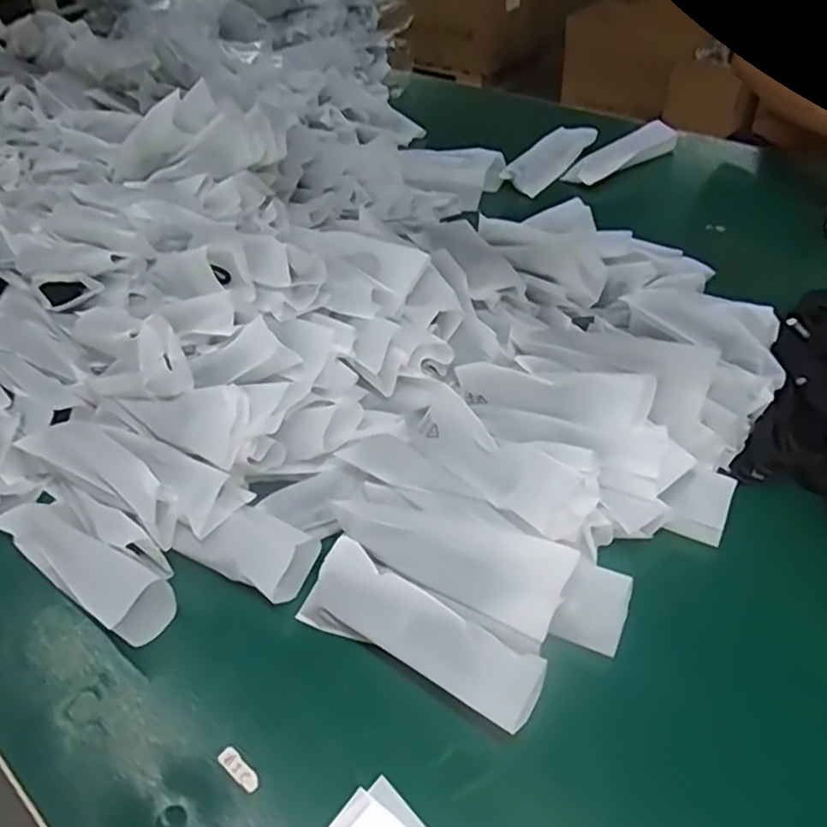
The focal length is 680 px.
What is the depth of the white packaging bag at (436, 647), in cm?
41.1
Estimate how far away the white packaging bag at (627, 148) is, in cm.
85.6
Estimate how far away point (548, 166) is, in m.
0.853
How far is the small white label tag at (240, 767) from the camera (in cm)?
38.1
